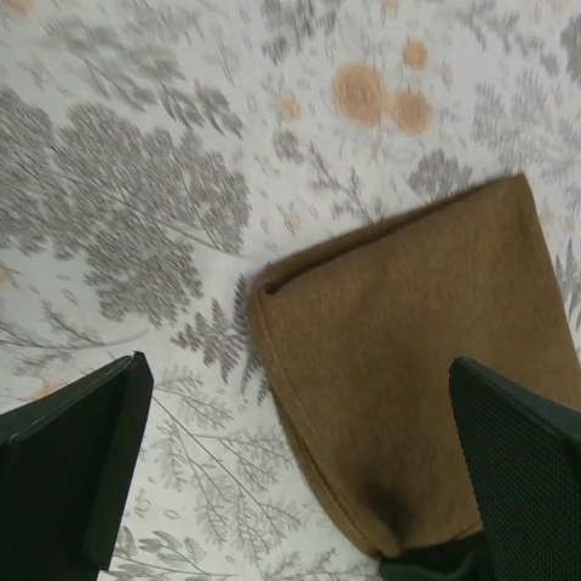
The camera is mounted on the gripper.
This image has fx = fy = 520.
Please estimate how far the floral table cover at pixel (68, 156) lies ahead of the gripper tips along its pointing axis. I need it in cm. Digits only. 13.3
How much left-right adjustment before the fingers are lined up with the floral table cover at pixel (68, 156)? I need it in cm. left by 11.3
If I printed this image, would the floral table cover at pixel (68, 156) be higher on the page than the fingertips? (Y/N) Y
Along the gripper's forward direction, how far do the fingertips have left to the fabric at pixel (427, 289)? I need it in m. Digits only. 0.142
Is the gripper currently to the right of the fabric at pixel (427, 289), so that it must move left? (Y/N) N
